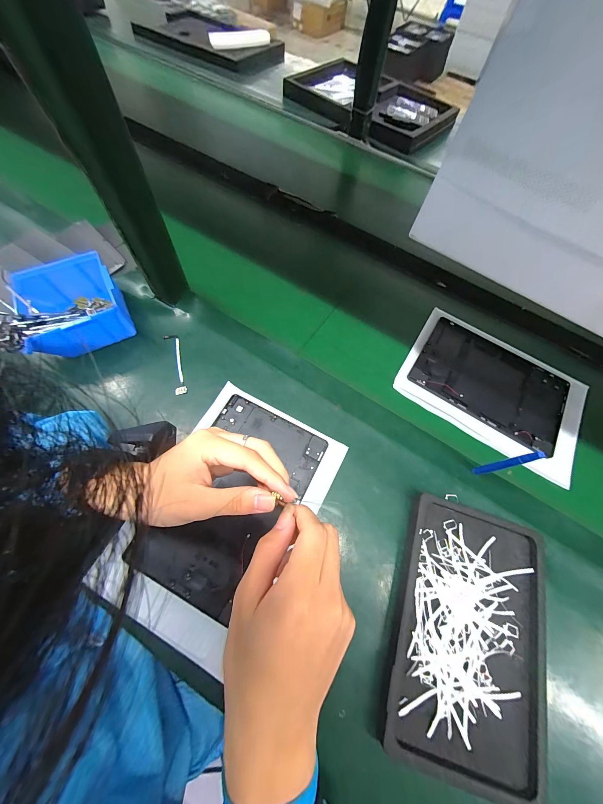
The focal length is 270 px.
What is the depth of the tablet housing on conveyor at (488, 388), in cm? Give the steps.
Edge pixels: (423, 346), (561, 421)
Real span ≈ 26.3 cm
Span in the image = √((561 - 423)² + (421 - 346)²) = 157 px
Distance from the camera = focal length · real span / span in the image = 270 · 26.3 / 157 = 45.2 cm
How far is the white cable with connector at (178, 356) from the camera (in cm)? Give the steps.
Edge pixels: (170, 335), (182, 395)
Real span ≈ 9.4 cm
Span in the image = √((182 - 170)² + (395 - 335)²) = 61 px
Distance from the camera = focal length · real span / span in the image = 270 · 9.4 / 61 = 41.6 cm
